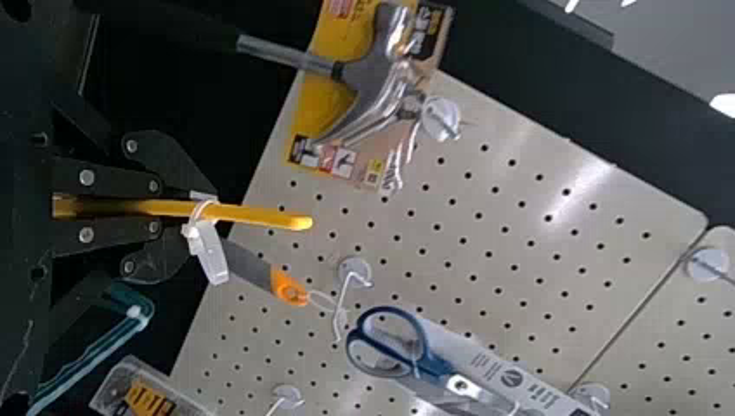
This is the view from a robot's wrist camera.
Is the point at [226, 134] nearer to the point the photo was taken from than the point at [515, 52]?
No
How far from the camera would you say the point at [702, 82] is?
0.328 metres
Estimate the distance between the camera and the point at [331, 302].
0.402 metres
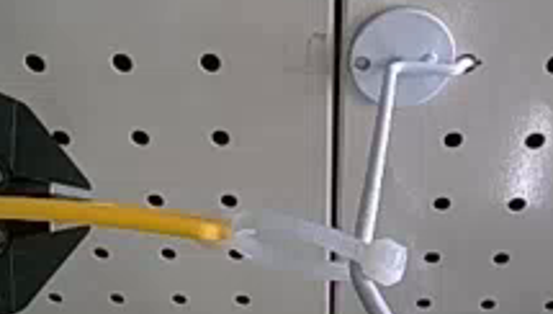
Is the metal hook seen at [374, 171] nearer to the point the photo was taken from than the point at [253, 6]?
Yes
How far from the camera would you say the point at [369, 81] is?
0.181 metres
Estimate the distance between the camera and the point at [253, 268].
0.239 metres
